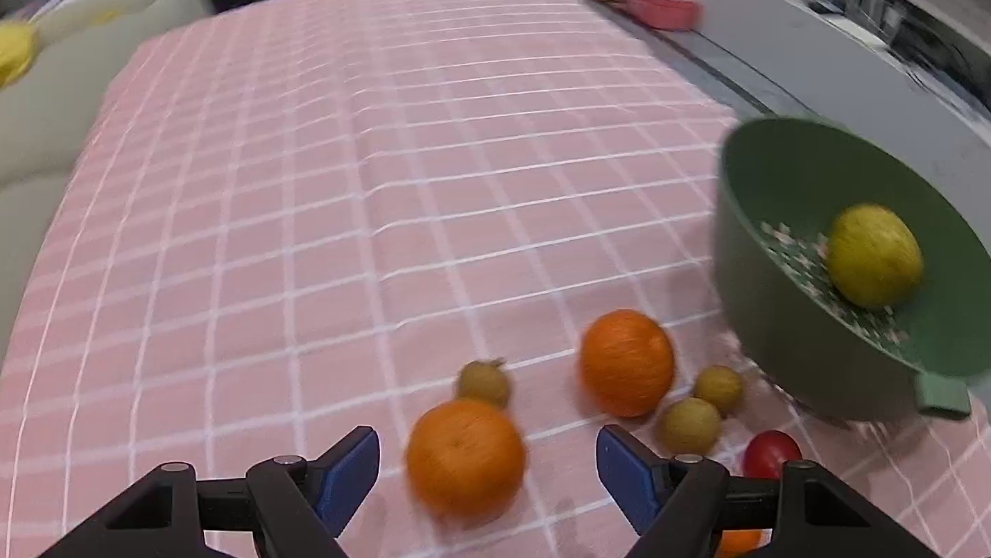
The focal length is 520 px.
**Question:** To grasp the orange, what opening width is needed, in centimetres? Format: JSON
**Answer:** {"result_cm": 4.7}

**Question:** Estimate the distance from the camera to the orange. Report lengths in centimetres. Format: JSON
**Answer:** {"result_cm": 18.5}

